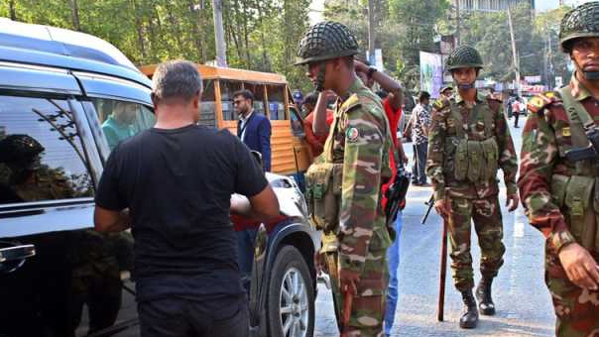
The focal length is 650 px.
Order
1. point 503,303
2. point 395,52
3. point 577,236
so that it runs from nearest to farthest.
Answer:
1. point 577,236
2. point 503,303
3. point 395,52

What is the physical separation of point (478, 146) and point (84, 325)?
3239 millimetres

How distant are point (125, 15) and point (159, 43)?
5.00 m

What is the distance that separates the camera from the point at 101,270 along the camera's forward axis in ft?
8.39

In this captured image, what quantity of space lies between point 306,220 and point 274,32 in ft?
94.0

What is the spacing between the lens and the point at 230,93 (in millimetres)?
11331

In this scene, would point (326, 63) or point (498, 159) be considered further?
point (498, 159)

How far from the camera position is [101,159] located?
280 centimetres

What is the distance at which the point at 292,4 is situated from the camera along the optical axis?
30456 mm

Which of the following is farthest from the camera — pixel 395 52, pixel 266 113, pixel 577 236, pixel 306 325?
pixel 395 52

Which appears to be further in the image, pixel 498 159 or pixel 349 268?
pixel 498 159

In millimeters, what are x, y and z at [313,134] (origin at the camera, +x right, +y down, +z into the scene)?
(96, -227, 4311)

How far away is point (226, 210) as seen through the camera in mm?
2362

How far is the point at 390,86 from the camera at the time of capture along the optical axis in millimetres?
3965

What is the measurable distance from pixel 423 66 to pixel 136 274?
37732mm

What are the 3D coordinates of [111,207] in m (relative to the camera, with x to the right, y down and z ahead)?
(-0.69, 0.14, 2.36)

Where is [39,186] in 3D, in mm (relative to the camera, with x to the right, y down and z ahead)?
(-1003, 71, 2489)

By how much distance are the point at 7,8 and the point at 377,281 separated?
19.1 metres

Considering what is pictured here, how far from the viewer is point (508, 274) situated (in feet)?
20.2

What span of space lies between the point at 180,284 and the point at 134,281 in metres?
0.46

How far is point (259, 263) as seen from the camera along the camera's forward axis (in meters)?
3.60

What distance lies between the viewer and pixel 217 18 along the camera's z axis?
17.7 meters

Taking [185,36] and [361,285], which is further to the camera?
[185,36]
